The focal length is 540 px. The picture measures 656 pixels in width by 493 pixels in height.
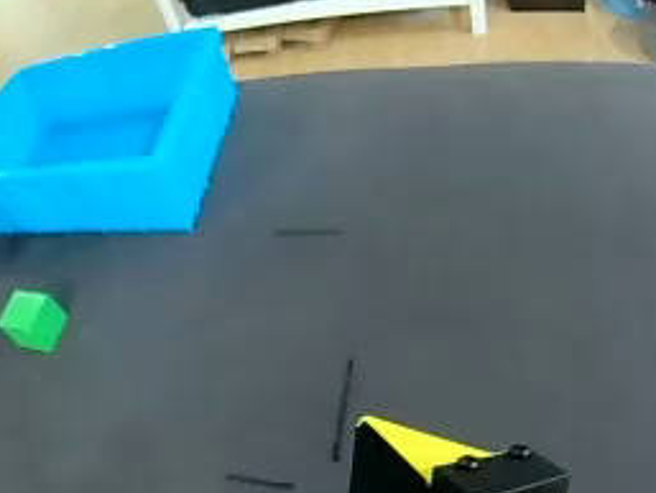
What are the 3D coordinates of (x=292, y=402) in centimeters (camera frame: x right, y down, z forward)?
(-1.7, 8.3, 28.3)

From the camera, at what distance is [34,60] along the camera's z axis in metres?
2.293

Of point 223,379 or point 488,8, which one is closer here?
point 223,379

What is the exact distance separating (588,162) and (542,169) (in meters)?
0.038

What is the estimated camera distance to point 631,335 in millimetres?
271

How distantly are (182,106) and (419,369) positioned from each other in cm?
23.0

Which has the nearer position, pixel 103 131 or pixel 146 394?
pixel 146 394

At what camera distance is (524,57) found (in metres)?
1.608

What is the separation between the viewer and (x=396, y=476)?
96mm

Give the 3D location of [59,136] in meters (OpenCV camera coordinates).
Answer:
(-0.262, -0.112, 0.482)

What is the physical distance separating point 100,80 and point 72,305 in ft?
0.740

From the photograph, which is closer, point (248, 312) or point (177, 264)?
point (248, 312)

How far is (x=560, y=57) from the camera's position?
1578mm

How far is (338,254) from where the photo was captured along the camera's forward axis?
0.342m

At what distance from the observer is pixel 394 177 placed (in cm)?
37.5

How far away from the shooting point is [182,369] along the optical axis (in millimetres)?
306

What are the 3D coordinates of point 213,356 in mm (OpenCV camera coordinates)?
(-66, 65, 309)

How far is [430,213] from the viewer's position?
350mm

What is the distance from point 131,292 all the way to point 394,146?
216 mm

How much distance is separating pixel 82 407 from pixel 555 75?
43.9 cm

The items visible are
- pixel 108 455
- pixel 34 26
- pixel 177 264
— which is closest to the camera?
pixel 108 455

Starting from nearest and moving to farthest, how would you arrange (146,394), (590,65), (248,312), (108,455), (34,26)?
1. (108,455)
2. (146,394)
3. (248,312)
4. (590,65)
5. (34,26)

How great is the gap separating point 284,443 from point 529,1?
6.296 ft
